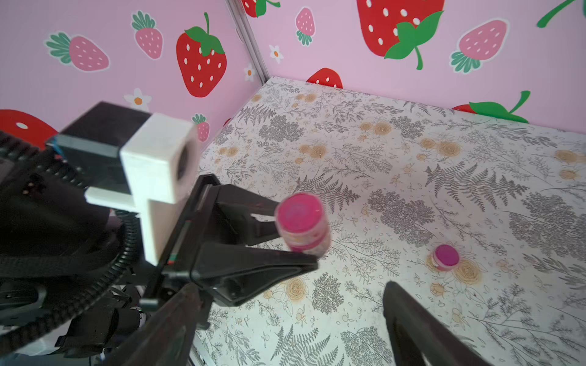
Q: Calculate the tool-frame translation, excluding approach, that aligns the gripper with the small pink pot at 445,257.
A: 9.6 in to the right / 6.3 in down
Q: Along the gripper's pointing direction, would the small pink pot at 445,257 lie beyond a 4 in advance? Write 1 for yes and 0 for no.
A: 1
